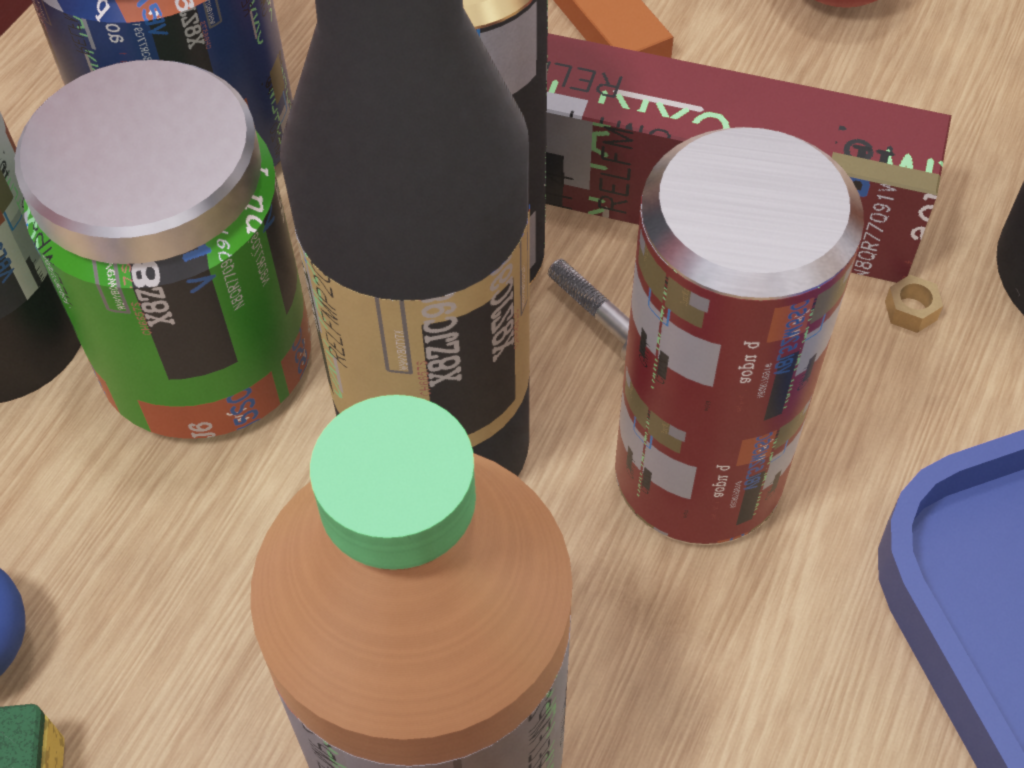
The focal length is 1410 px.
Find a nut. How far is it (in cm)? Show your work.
Location: (918, 293)
Edges: (887, 294), (939, 312)
Apparent size = sqrt((939 - 887)^2 + (312 - 294)^2) = 55 px
Real size: about 1.8 cm
Depth = focal length * real size / apparent size = 1410 * 1.8 / 55 = 46.1 cm
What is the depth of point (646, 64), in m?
0.478
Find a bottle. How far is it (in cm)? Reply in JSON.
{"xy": [415, 601], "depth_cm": 26.8}
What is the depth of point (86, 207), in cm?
37.2
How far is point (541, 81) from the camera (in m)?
0.411
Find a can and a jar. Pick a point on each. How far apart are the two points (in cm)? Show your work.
Can: pixel (729, 326), depth: about 33.3 cm
Jar: pixel (167, 245), depth: about 37.5 cm
Gap in the image plane: about 14.5 cm
Depth gap = 37.5 - 33.3 = 4.2 cm
Straight-line distance = sqrt(gap in the image plane^2 + depth gap^2) = sqrt(14.5^2 + 4.2^2) = 15.1 cm
